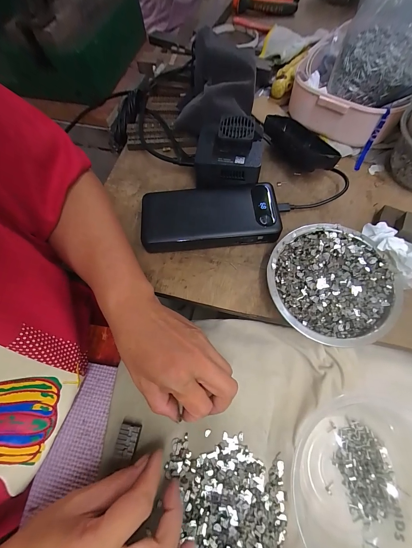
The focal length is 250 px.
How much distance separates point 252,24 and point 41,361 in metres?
0.619

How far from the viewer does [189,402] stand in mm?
196

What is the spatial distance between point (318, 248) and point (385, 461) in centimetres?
20.7

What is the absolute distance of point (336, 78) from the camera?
303mm

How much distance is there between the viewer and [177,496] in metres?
0.191

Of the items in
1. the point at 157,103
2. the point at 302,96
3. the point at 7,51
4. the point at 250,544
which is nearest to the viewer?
the point at 250,544

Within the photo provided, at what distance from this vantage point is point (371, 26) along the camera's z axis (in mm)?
277

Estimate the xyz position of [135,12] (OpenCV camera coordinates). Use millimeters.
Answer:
(-166, -612, 580)

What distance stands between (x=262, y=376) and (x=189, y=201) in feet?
0.684

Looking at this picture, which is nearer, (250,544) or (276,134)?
(250,544)

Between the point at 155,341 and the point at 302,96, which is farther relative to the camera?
the point at 302,96

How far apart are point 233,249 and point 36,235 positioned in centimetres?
20.0

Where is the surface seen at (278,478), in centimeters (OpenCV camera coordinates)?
(6.6, 18.7, 22.6)

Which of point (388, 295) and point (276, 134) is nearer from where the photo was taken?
point (388, 295)

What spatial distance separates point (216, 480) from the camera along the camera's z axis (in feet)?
0.707

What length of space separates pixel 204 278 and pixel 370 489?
245mm

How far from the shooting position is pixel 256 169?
0.280m

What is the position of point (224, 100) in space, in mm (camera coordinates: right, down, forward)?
(24, -225, 321)

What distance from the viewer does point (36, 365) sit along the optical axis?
8.07 inches

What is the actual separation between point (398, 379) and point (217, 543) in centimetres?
22.2

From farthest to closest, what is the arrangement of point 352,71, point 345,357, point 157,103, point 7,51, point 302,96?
point 7,51 → point 157,103 → point 302,96 → point 352,71 → point 345,357

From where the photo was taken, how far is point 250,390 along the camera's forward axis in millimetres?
249

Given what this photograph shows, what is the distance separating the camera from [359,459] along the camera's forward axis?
22.9cm
